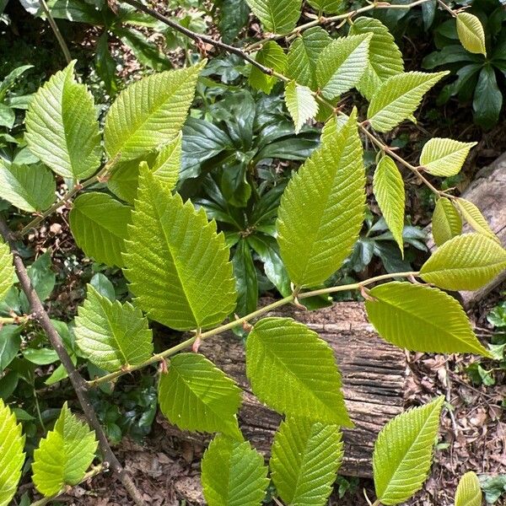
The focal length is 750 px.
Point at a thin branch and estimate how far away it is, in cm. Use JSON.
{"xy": [241, 321], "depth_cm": 39.8}
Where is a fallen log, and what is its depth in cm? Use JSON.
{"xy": [358, 381], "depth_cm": 113.0}
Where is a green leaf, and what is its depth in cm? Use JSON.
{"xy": [324, 208], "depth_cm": 37.4}
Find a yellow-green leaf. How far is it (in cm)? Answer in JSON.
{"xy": [421, 319], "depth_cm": 39.4}
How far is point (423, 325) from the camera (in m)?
0.39
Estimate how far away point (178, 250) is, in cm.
36.9
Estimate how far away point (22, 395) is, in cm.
116.2
